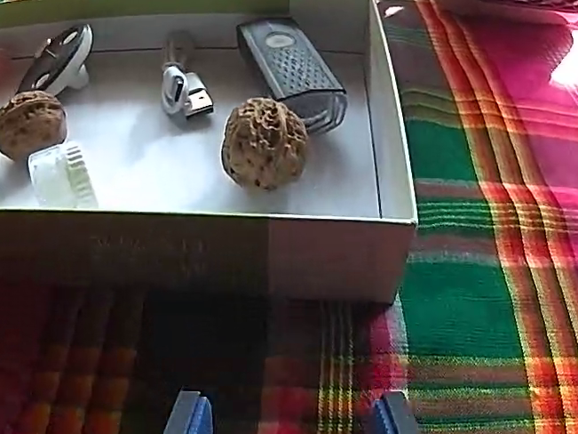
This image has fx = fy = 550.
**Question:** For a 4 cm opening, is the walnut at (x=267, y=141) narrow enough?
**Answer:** Yes.

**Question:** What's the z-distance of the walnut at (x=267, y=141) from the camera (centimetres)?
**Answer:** 17.1 cm.

